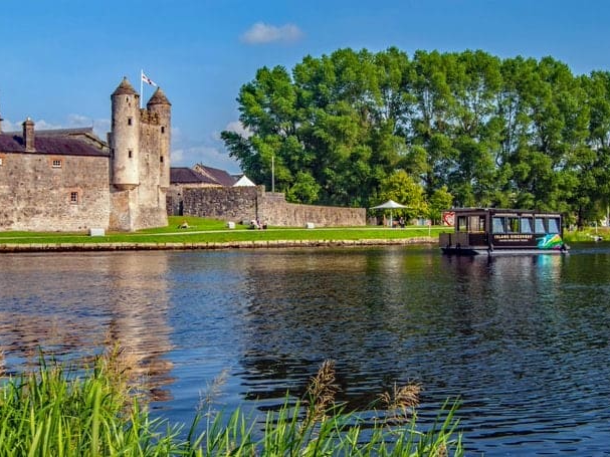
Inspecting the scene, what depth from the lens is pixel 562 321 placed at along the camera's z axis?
20630 mm

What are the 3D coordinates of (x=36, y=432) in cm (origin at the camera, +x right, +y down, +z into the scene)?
(-199, 151, 644)

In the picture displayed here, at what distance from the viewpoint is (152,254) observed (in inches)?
2036

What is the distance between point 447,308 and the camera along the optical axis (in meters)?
23.3

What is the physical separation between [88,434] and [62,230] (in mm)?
60307

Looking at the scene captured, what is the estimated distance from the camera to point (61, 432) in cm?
682

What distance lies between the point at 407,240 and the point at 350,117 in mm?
16255

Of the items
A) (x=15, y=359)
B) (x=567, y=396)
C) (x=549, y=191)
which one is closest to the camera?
(x=567, y=396)

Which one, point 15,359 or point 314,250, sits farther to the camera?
point 314,250

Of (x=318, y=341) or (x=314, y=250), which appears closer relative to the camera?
(x=318, y=341)

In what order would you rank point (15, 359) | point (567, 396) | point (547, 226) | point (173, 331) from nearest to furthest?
point (567, 396), point (15, 359), point (173, 331), point (547, 226)

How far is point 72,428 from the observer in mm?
7472

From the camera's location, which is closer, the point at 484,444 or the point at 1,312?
the point at 484,444

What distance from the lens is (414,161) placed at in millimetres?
79483

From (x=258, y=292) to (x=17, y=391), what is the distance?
758 inches

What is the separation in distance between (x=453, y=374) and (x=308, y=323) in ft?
21.8

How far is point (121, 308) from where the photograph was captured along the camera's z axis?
76.5 feet

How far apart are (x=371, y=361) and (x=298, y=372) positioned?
1618 millimetres

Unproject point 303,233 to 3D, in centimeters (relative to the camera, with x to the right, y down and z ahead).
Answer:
(-8, 39, 6688)

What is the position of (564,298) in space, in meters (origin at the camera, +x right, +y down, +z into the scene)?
(7.84, 2.13, 26.19)

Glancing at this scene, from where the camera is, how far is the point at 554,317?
70.1ft

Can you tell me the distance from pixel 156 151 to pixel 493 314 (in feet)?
170

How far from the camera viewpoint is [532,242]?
55.9m
